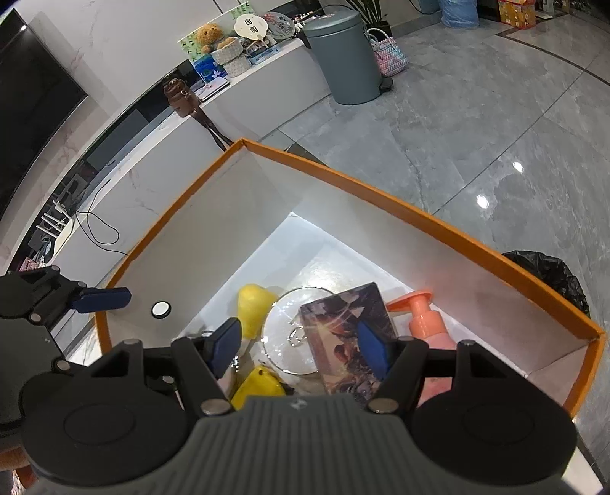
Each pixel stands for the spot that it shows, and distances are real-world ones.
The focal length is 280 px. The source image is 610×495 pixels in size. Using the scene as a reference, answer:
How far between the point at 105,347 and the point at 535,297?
0.920ft

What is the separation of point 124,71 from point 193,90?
0.366 metres

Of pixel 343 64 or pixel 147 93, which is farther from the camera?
pixel 147 93

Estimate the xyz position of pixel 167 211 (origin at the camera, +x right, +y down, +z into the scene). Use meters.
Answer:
(-0.114, -0.038, 0.228)

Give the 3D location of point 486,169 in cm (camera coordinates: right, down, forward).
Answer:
(55.7, -25.9, 69.3)

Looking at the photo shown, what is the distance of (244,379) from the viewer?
0.240 meters

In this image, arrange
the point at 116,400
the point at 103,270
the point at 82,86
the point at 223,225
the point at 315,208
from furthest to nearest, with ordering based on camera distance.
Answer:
the point at 103,270, the point at 82,86, the point at 223,225, the point at 315,208, the point at 116,400

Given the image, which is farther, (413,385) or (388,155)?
(388,155)

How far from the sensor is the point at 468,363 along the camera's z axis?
0.070m

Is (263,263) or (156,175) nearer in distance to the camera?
(263,263)

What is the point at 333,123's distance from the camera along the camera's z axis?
1.077 metres

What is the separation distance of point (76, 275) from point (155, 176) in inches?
27.68

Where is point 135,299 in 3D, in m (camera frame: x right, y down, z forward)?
(-0.159, 0.042, 0.241)

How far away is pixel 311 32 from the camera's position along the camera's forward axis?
2.768ft

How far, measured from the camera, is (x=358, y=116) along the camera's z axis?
1.038m

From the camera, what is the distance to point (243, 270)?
309mm

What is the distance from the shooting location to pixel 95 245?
1126mm

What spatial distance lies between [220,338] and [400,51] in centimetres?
147.5

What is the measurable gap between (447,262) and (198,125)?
116.9 centimetres

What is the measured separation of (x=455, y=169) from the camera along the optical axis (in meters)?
0.740

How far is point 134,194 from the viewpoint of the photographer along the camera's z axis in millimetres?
1094

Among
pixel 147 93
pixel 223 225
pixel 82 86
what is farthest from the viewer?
pixel 147 93

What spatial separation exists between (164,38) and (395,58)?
1.066 metres
